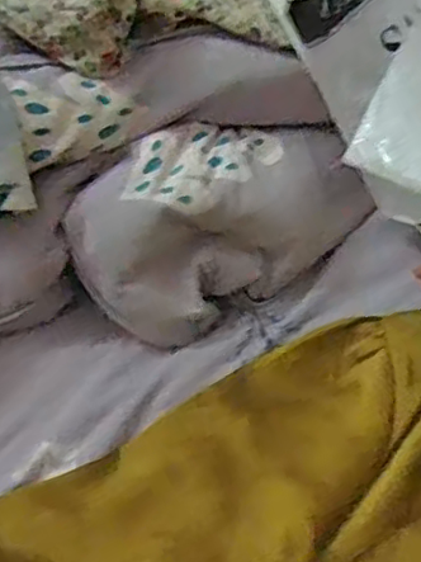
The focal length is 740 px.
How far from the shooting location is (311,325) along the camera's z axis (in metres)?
0.593

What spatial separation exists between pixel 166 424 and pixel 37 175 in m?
0.203

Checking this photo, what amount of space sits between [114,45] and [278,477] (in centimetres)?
32.2

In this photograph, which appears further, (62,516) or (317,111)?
(317,111)

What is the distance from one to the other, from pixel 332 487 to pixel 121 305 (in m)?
0.208

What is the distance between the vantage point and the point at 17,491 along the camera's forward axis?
20.20 inches

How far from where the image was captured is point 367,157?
589mm

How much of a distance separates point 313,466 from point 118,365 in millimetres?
174

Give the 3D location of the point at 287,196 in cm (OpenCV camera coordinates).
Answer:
(6.2, -6.8, 58.9)

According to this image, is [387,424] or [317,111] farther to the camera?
[317,111]

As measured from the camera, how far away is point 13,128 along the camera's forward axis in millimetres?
519

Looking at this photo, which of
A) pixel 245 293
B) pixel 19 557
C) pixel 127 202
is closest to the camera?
pixel 19 557

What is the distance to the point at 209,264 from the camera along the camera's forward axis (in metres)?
0.571

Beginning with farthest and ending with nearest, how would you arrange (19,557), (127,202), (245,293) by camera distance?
(245,293)
(127,202)
(19,557)

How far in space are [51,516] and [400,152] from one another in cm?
38.3

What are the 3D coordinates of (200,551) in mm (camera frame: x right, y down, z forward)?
(-6, 176, 473)

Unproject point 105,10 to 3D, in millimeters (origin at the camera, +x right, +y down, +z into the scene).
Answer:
(-71, -183, 514)

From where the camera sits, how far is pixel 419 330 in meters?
0.563

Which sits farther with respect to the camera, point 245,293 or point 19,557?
point 245,293

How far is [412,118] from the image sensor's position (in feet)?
2.012

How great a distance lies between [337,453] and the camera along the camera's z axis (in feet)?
1.659

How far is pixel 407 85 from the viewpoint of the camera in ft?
2.058

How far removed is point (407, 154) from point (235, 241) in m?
0.160
